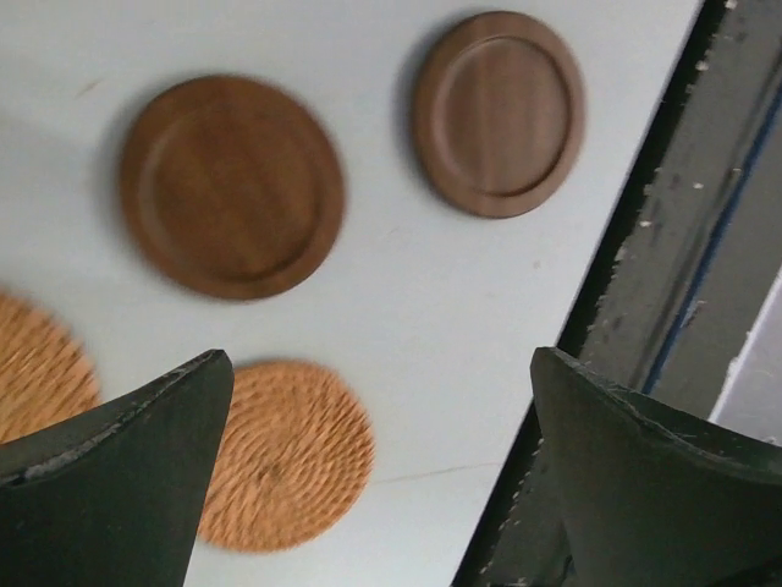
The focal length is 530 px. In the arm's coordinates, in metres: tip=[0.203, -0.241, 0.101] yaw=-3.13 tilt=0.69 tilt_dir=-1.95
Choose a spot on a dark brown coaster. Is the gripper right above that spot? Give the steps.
Dark brown coaster: pixel (497, 97)
Spot straight below the gripper: (318, 288)
Offset right in the image ~ 0.082 m
Offset up in the image ~ 0.084 m
Image right, in the arm's axes = (cos(yaw), sin(yaw)) = (cos(-3.13), sin(-3.13)) = (-1.000, -0.012)
Image up, in the arm's axes = (-sin(yaw), cos(yaw)) = (0.012, -1.000)
Move = offset right * image right + offset up * image up = 0.082 * (-1.000, -0.012) + 0.084 * (0.012, -1.000) = (-0.081, -0.085) m
New position = tip + move = (0.203, -0.241) + (-0.081, -0.085) = (0.122, -0.326) m
Length of the move = sqrt((-0.081)**2 + (-0.085)**2) = 0.117 m
Lined up (within 0.02 m)? 0.117 >= 0.02, so no
